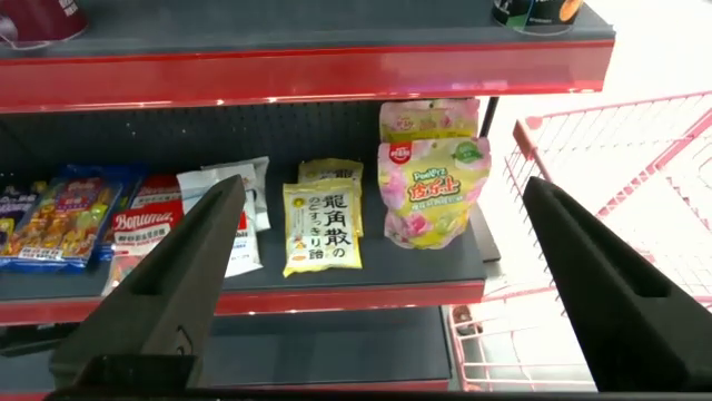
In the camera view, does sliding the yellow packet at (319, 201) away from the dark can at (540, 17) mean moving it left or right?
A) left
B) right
A)
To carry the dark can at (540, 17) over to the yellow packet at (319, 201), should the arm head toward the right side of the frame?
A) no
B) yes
A)
